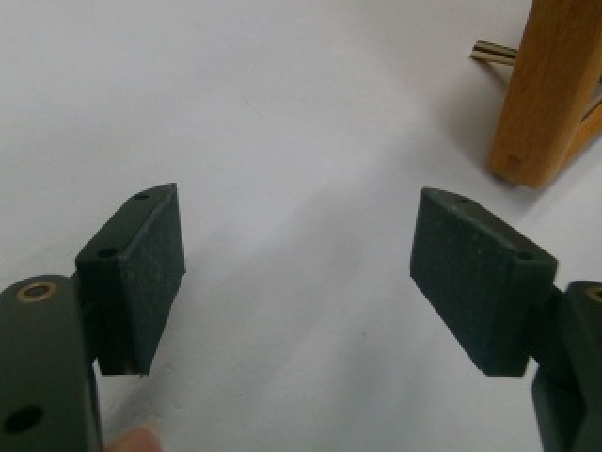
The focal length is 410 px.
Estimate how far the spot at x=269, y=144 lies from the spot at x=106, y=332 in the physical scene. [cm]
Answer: ~9.3 cm
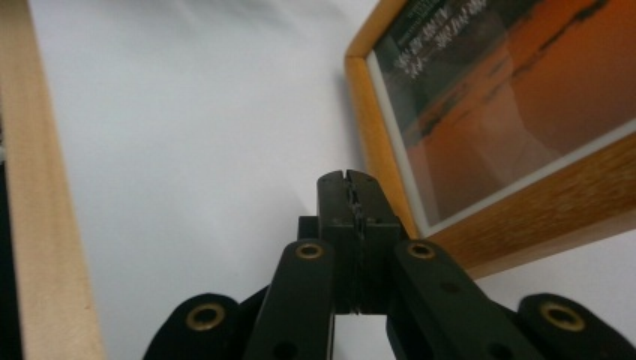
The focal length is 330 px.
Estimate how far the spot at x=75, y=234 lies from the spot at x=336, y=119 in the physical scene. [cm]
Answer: ~12.3 cm
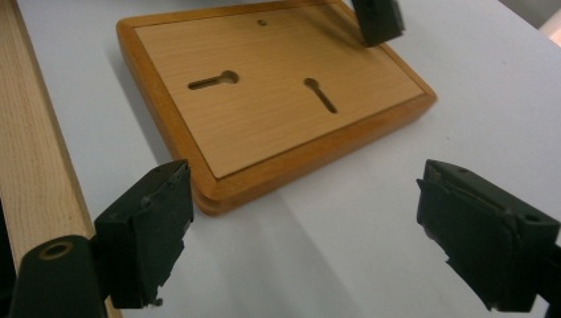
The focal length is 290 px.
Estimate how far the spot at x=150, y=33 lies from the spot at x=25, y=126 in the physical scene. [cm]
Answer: ~7.7 cm
